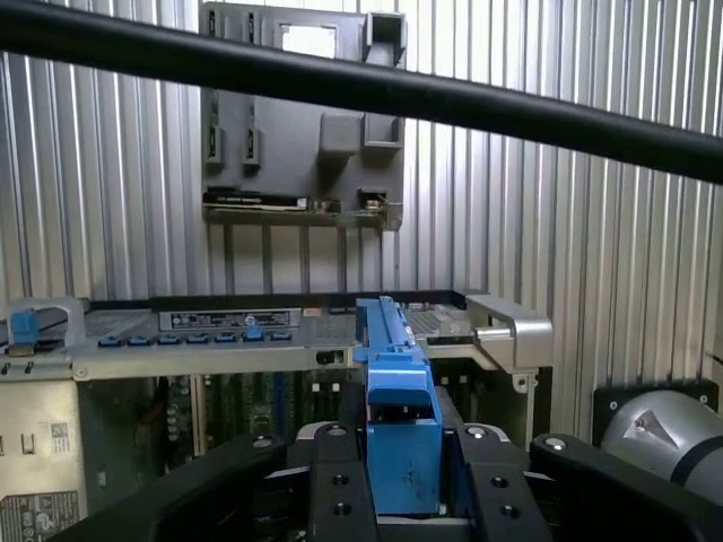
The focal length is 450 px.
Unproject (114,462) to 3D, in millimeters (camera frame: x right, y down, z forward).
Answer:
(-199, 150, 354)

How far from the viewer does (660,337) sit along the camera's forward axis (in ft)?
1.752

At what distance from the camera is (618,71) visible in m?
0.496

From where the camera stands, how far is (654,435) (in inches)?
19.38

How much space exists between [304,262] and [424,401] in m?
0.370

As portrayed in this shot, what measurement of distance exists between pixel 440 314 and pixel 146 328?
27.3 cm

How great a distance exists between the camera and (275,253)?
470mm

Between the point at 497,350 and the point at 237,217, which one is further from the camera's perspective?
the point at 237,217

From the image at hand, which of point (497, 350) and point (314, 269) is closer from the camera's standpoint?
point (497, 350)

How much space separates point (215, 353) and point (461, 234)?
0.298 metres

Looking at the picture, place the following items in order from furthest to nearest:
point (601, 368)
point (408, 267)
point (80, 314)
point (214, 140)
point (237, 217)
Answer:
point (601, 368) → point (408, 267) → point (237, 217) → point (214, 140) → point (80, 314)

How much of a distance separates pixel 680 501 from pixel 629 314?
51.7cm

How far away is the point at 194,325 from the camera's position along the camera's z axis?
45.2 cm

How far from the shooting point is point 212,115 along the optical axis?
42.7 centimetres

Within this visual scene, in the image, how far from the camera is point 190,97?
0.444m

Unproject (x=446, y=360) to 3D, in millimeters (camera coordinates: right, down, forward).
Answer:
(94, 93, 487)

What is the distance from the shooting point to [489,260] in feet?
1.633

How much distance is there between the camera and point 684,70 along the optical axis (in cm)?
50.7

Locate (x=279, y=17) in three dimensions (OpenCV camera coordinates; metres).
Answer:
(-0.080, -0.254, 0.434)

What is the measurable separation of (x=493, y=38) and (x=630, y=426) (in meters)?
0.468

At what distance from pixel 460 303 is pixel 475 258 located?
68 millimetres

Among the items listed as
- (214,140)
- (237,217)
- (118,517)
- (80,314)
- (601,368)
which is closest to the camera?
(118,517)

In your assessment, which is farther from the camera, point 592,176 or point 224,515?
point 592,176
